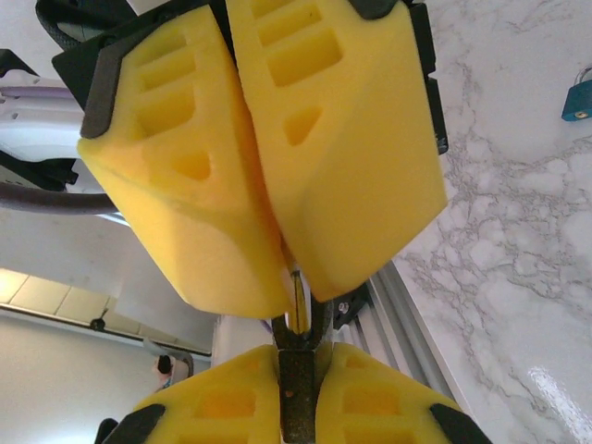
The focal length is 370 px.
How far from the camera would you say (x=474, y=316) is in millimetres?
286

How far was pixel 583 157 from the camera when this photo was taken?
251 mm

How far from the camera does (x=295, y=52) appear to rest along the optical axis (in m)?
0.053

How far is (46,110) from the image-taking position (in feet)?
0.897

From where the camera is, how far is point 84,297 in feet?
10.882

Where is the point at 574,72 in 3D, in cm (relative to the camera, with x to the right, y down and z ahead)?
(21.6, -11.8, 28.0)

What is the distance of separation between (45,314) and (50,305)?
0.354ft

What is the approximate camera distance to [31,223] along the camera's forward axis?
1860mm

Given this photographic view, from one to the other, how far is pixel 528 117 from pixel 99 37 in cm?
32.8

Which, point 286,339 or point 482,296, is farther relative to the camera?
point 482,296

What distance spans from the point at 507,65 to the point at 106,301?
3.703 metres

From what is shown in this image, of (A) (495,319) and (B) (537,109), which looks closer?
(A) (495,319)

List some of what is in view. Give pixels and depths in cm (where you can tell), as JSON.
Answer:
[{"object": "thin brass key blade", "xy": [300, 299]}, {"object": "aluminium rail", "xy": [404, 321], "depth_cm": 35.6}, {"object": "small blue padlock", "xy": [578, 100], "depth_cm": 25.8}]

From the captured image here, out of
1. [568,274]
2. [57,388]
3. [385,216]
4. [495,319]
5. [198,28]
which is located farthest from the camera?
[57,388]

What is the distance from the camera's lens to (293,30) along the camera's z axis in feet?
0.198

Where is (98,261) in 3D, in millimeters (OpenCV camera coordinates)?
(-1092, 201, 2004)

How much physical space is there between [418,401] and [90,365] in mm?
3489

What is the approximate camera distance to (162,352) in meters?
1.920
